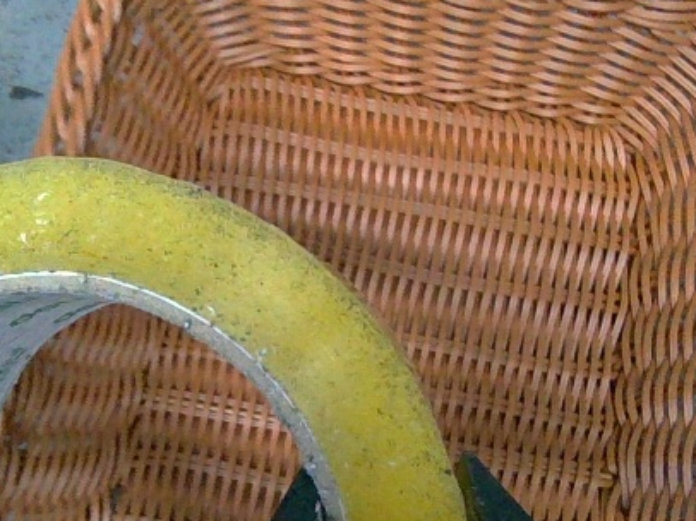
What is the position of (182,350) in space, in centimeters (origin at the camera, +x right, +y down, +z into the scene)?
(-5.8, 3.2, 23.7)

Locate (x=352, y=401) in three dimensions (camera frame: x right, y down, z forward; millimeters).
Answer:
(0, 17, 83)

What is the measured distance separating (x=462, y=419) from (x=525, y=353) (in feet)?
0.11

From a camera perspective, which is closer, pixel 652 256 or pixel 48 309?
pixel 48 309

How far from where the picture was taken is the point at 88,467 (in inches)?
8.30

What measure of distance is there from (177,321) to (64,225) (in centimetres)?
1.9

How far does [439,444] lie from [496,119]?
0.688 feet

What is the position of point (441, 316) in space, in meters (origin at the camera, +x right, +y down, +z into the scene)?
(0.034, 0.020, 0.248)

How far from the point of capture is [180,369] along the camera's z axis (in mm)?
235

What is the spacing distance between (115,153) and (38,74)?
0.285ft

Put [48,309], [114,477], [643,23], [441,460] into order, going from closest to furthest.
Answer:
[441,460]
[48,309]
[114,477]
[643,23]

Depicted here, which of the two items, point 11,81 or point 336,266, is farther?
point 11,81

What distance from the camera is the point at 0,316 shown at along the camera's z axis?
0.10 m

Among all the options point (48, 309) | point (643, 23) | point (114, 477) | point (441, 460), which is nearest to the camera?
point (441, 460)

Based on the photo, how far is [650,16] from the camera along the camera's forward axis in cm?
24.0

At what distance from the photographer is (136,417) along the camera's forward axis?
229 mm

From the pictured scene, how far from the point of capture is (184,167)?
9.91 inches

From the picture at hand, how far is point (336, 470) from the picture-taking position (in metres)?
0.08

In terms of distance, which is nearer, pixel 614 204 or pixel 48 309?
pixel 48 309

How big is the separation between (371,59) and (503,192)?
71 mm

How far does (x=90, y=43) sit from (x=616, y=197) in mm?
194

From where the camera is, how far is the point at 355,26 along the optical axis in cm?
25.6

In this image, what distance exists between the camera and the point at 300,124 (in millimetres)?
267
